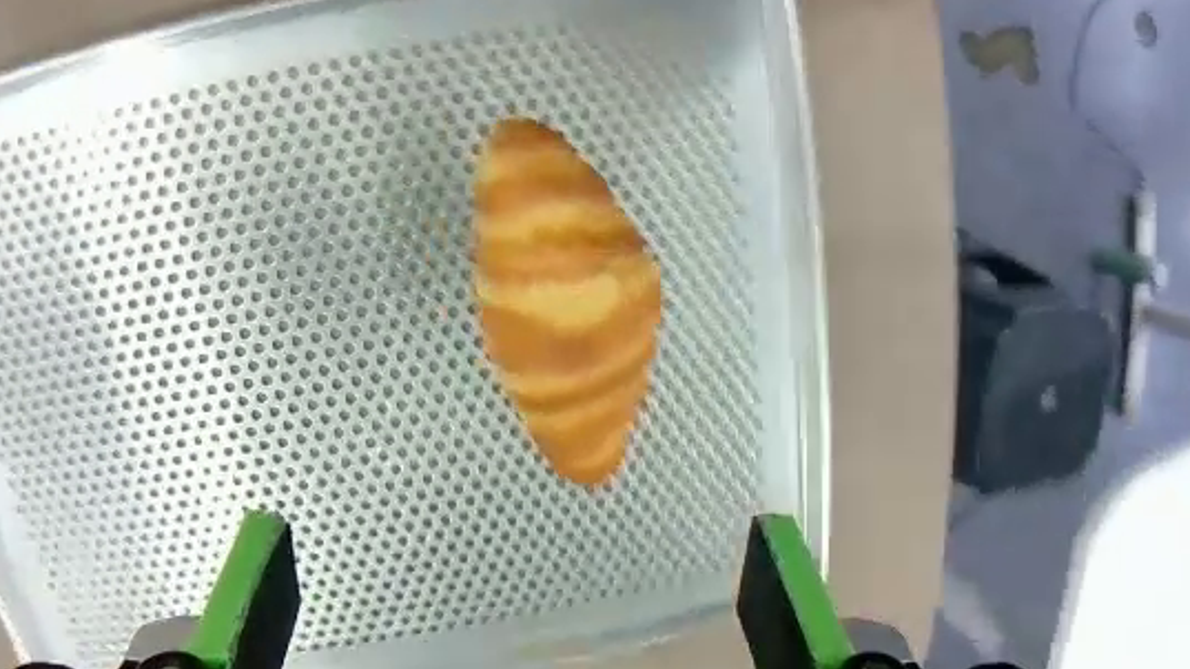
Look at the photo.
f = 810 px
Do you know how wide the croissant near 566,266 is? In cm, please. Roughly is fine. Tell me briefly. In reality, the croissant near 566,266 is 7 centimetres wide.
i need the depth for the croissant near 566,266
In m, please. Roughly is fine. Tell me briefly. The croissant near 566,266 lies at roughly 0.28 metres from the camera.
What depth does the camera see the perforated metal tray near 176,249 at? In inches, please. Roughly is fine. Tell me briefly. The range from the camera to the perforated metal tray near 176,249 is 12 inches.
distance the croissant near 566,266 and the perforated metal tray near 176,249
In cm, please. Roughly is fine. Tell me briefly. distance from the croissant near 566,266 to the perforated metal tray near 176,249 is roughly 16 centimetres
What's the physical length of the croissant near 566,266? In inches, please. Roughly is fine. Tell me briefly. The overall length of the croissant near 566,266 works out to 5 inches.
